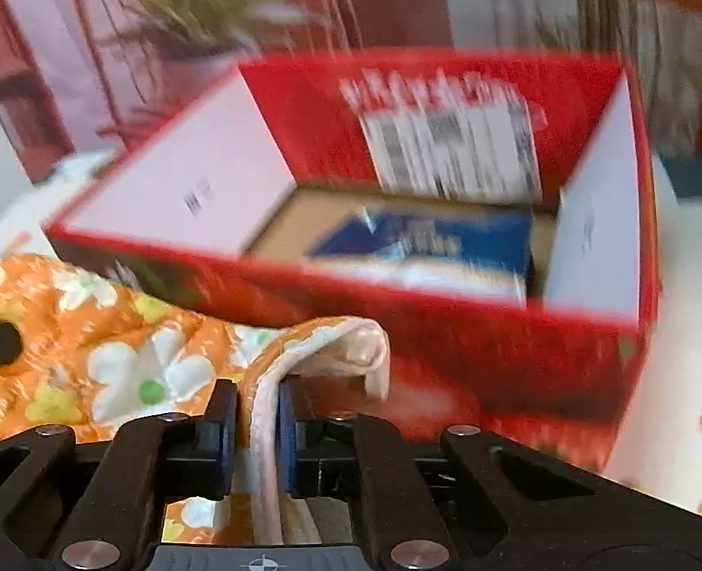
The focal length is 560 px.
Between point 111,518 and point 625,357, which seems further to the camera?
point 625,357

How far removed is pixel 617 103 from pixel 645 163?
101 millimetres

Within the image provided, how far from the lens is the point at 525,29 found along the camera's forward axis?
528mm

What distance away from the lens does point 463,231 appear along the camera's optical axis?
13.16 inches

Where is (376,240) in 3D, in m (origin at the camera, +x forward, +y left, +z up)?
(0.357, -0.016, 0.029)

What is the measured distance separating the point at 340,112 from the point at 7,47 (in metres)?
0.698

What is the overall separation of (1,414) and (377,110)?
12.90 inches

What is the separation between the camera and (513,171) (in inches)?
15.31

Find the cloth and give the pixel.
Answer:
(265, 433)

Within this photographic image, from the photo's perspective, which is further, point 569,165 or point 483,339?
point 569,165

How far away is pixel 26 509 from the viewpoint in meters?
0.062

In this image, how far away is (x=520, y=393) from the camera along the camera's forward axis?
207 mm

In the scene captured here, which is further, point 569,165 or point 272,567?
point 569,165

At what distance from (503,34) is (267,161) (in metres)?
0.302

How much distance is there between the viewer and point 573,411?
0.201m

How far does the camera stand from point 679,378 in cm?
28.5

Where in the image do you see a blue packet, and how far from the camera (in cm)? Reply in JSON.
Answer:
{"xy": [433, 246], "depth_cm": 32.8}

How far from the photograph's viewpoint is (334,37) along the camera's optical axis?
60.8cm

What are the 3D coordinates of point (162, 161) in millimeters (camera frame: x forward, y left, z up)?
(359, 127, 84)
